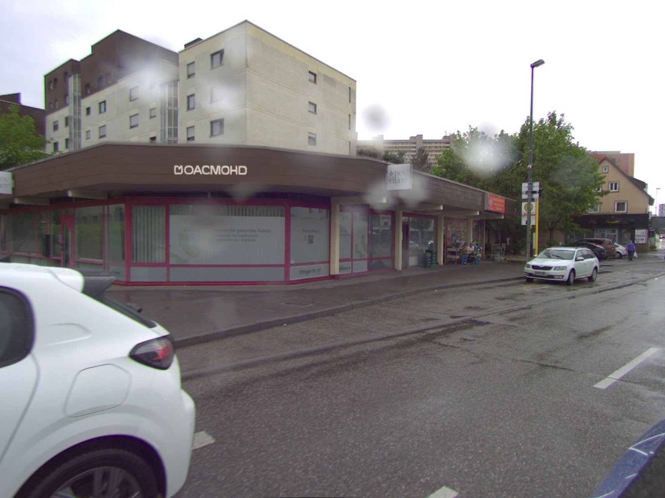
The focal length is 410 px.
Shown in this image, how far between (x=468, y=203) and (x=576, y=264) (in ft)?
17.7

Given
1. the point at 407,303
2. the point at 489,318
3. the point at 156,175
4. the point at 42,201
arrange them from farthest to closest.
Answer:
the point at 42,201 > the point at 156,175 > the point at 407,303 > the point at 489,318

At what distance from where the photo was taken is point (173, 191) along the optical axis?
501 inches

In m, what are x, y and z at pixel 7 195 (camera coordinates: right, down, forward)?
(-12.96, -2.06, 15.80)

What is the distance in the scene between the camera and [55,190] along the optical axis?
13.6m

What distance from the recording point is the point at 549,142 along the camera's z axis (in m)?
33.7

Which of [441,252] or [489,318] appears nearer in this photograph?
[489,318]

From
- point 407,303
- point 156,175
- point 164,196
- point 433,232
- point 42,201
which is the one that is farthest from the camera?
point 433,232

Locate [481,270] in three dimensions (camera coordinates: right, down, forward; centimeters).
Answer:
(704, 98, 1995)

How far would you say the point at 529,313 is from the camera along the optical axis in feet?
32.2

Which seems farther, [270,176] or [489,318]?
[270,176]

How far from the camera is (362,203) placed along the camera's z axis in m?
16.9

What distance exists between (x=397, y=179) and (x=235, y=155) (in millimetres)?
5242

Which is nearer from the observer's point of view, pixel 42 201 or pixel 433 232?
pixel 42 201

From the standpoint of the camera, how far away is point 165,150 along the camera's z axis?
11.6 metres

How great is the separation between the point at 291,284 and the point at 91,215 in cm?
771

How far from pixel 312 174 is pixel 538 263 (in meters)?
10.7

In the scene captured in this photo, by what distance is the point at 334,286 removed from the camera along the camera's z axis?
12.5m

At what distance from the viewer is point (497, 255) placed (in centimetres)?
2980

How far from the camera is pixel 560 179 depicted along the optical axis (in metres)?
32.3

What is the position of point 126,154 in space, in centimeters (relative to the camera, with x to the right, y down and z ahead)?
(-580, -257, 1133)

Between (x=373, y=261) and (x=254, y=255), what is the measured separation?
622cm

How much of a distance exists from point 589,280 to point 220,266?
15665mm
